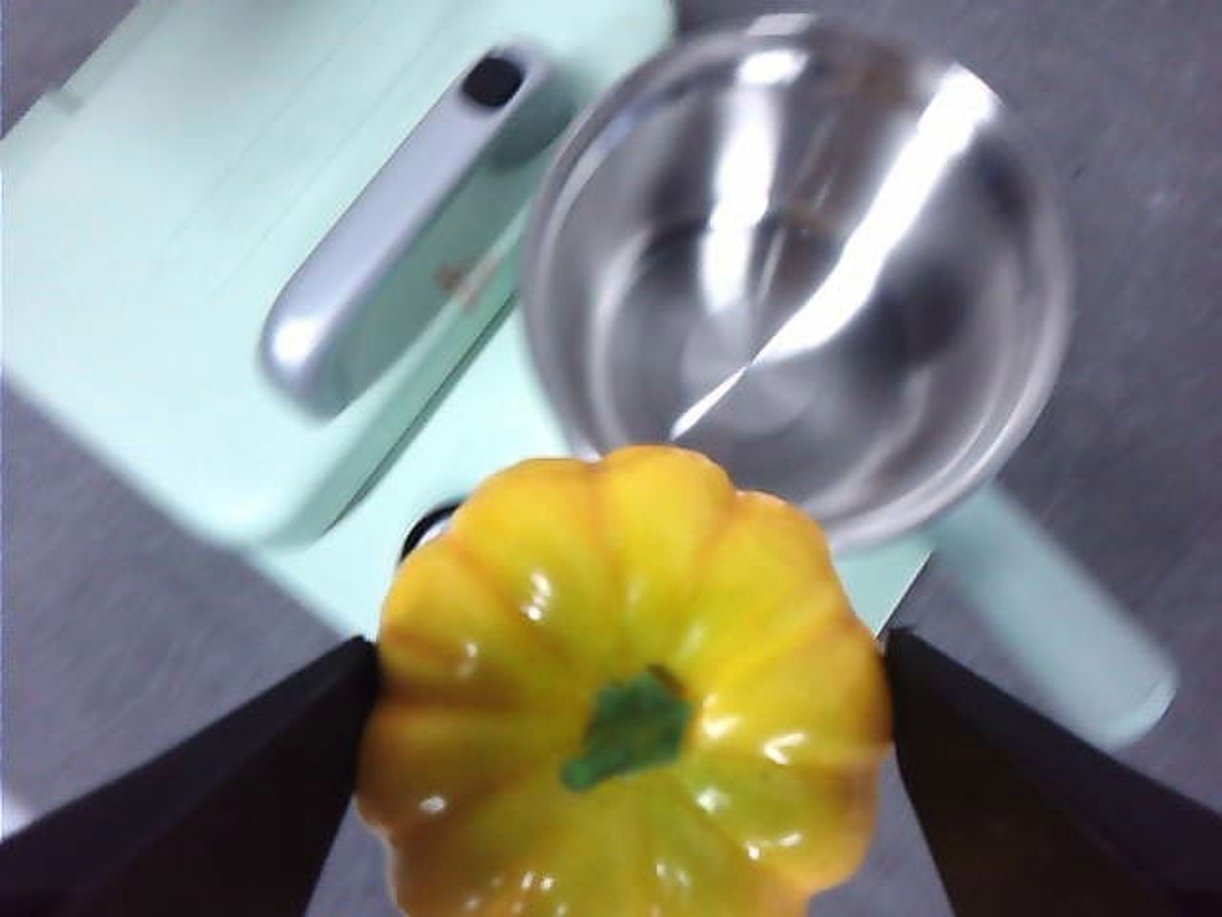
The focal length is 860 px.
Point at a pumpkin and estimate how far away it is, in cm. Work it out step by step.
Location: (625, 652)
Edges: (384, 681), (884, 681)
Size in pixels = 884 - 384 = 500 px
Actual size ≈ 6.3 cm
Depth = focal length · actual size / size in pixels = 860 · 6.3 / 500 = 10.8 cm
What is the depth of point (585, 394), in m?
0.272
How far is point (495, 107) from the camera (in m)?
0.272
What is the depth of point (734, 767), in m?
0.100
